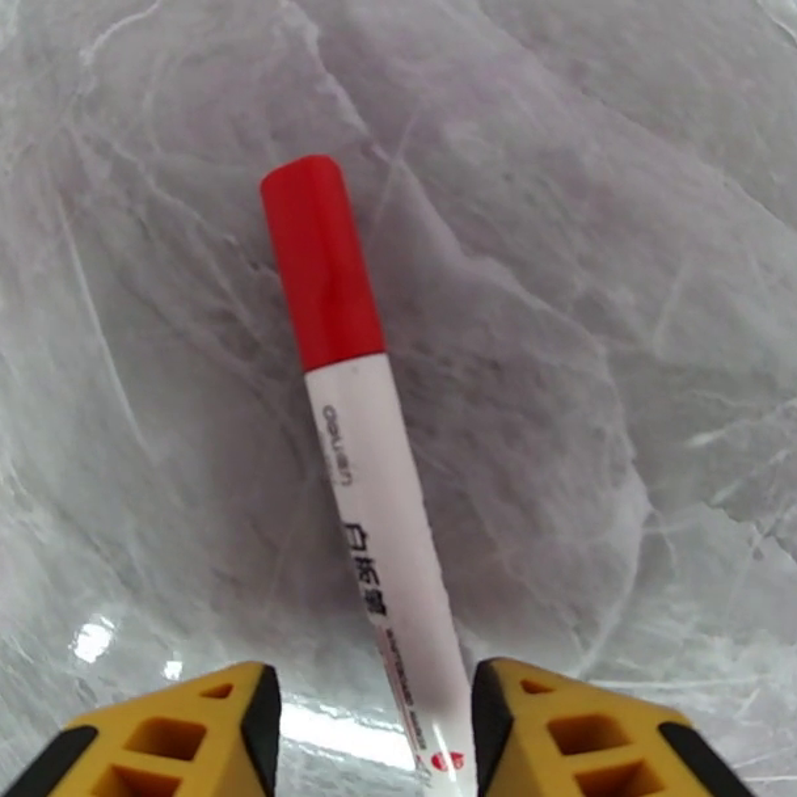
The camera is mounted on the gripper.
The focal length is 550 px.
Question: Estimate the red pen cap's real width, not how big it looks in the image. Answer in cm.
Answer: 1.6

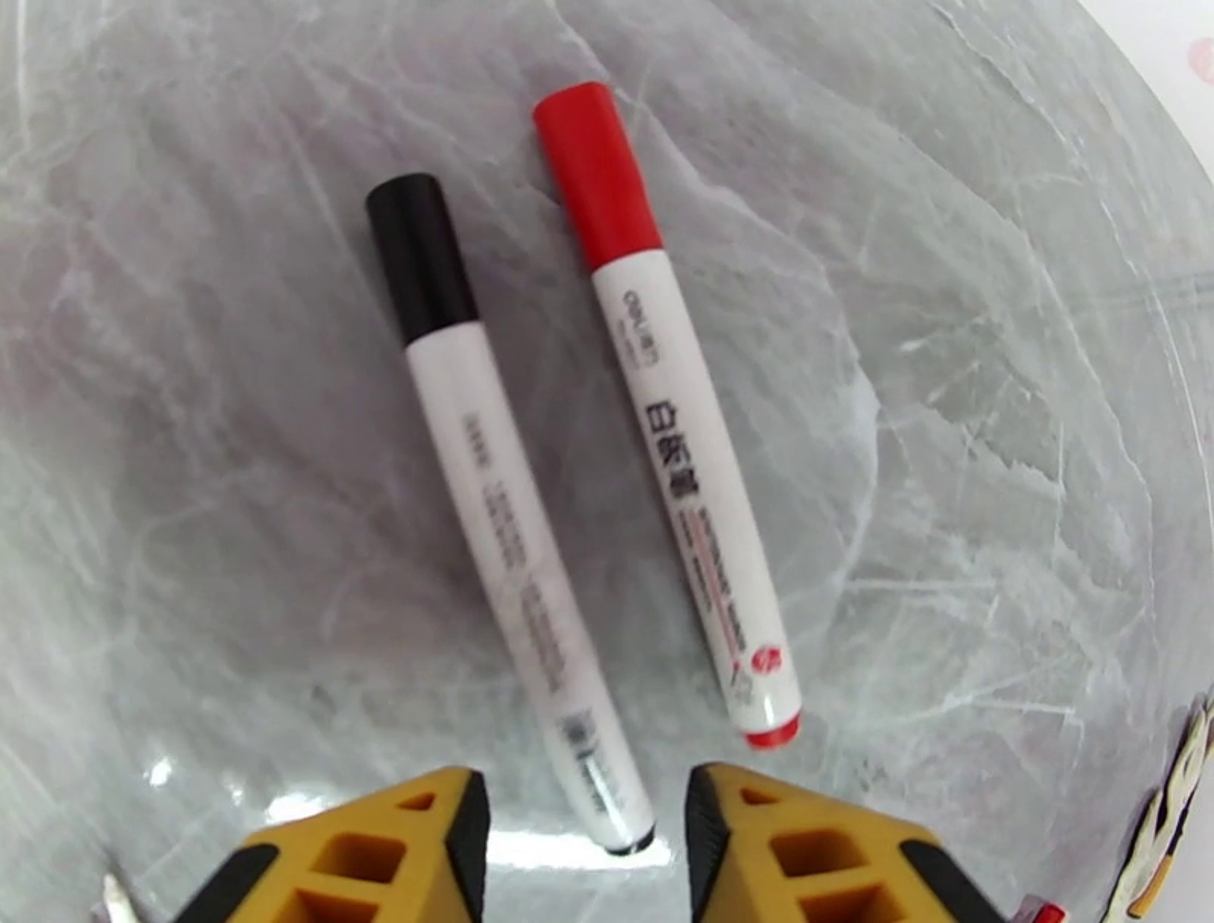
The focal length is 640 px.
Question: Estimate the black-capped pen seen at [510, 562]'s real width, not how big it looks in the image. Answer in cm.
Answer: 1.4

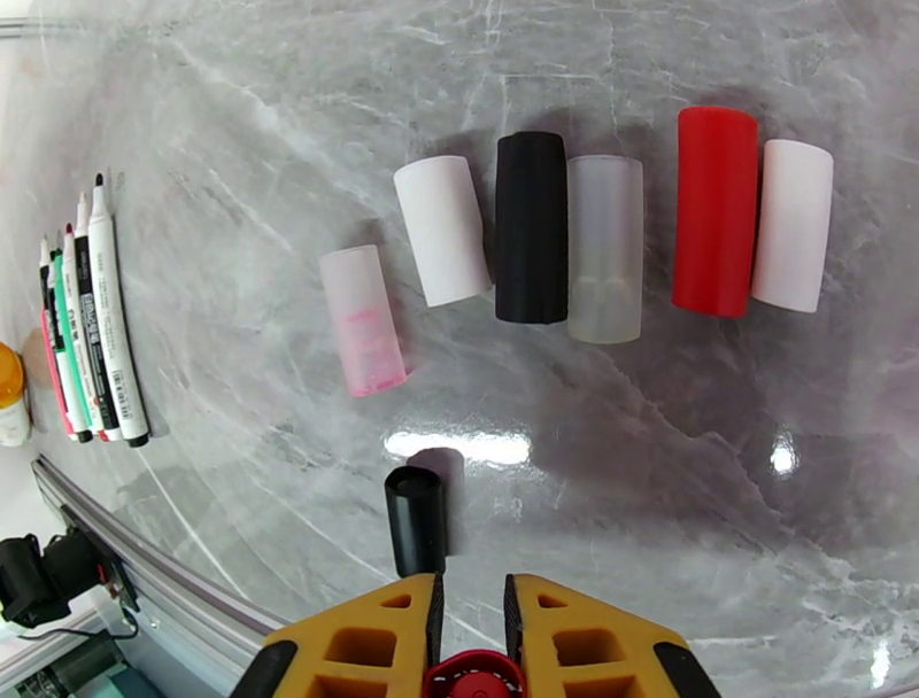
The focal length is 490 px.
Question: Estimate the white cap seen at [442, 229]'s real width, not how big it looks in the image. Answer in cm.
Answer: 1.6

